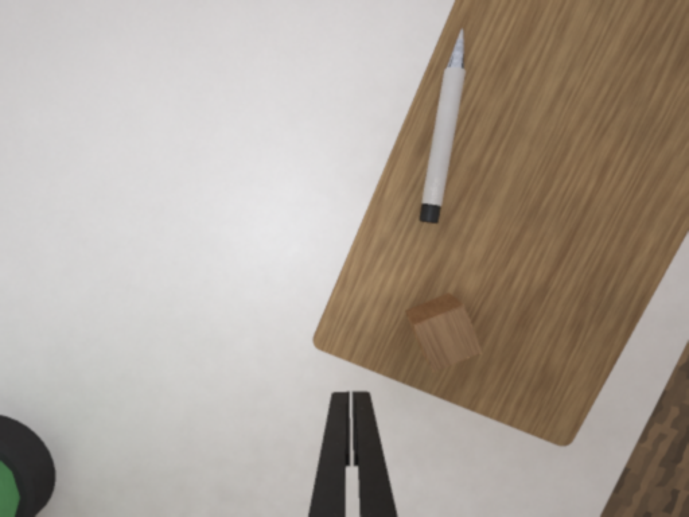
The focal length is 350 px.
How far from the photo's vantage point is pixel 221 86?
21.8 cm

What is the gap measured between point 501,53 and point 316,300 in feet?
0.639

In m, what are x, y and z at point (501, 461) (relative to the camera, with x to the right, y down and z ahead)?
(0.113, 0.146, 0.252)

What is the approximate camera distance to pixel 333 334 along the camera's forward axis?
0.239 meters

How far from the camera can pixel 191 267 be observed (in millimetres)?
234

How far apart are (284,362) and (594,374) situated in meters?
0.215

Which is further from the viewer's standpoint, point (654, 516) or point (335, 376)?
point (654, 516)

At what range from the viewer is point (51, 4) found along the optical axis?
212 mm

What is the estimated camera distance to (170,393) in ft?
0.806

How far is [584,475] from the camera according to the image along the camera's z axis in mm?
253

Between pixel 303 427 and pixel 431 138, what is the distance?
8.51 inches

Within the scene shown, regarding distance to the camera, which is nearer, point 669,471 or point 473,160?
point 473,160

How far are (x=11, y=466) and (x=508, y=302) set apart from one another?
34.9cm

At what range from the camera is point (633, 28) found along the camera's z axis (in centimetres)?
21.3

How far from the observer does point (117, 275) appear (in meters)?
0.235

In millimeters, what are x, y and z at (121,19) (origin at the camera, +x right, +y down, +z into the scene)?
(-136, -146, 213)

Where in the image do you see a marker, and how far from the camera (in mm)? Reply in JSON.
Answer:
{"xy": [443, 135], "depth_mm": 210}

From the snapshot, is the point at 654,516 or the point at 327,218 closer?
the point at 327,218
